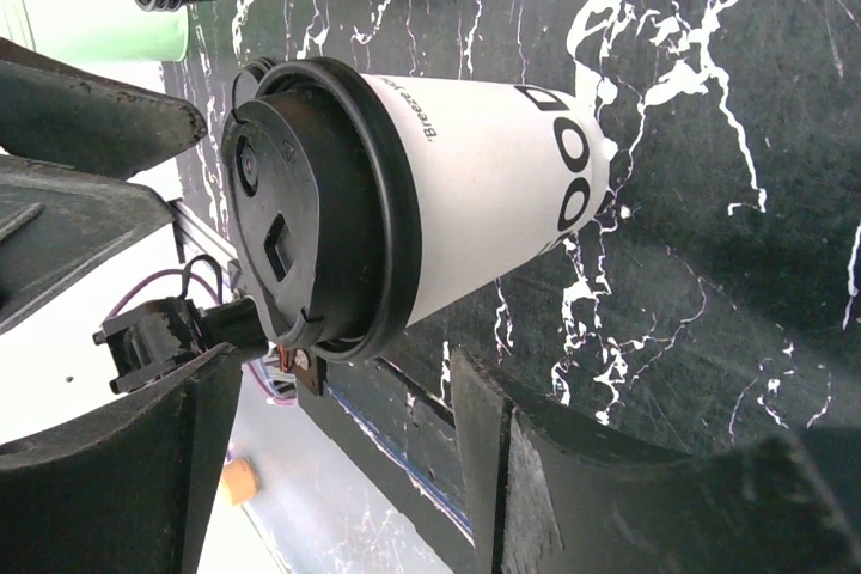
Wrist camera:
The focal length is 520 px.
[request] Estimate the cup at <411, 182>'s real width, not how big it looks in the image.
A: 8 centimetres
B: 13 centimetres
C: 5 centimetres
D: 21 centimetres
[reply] A: 8 centimetres
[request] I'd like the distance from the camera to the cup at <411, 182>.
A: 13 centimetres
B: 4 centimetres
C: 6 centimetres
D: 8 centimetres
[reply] A: 13 centimetres
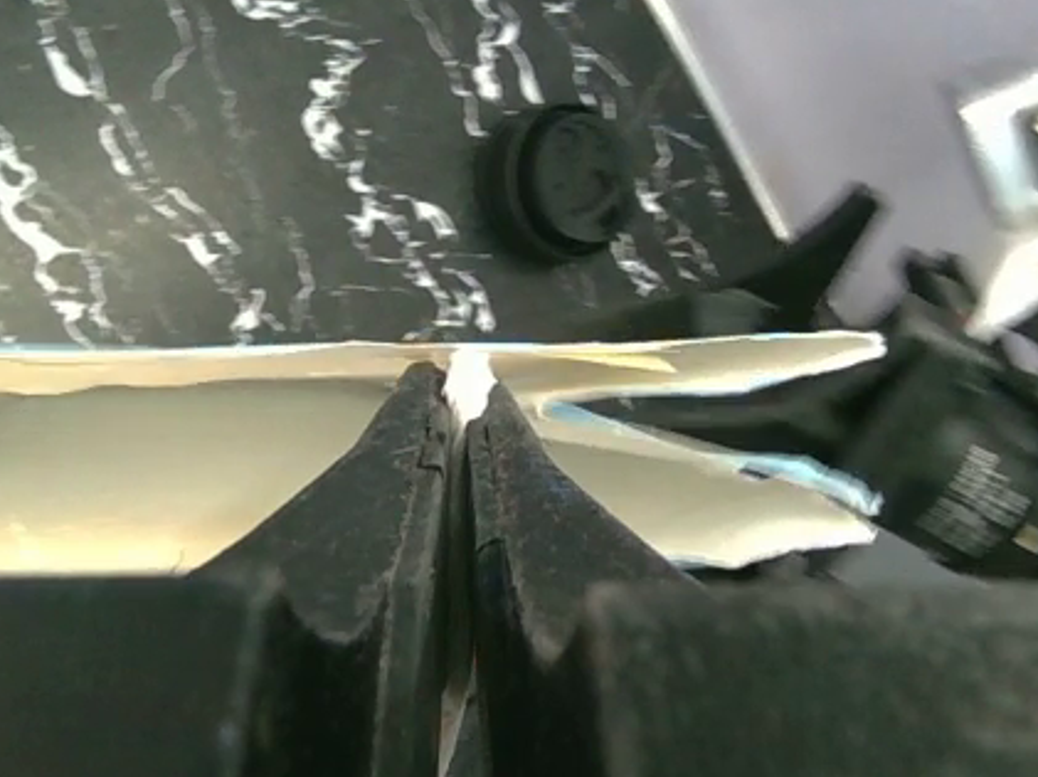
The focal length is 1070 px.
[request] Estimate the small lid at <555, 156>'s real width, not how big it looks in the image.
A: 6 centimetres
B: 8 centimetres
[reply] B: 8 centimetres
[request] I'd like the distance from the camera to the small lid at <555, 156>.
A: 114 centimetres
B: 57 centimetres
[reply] B: 57 centimetres
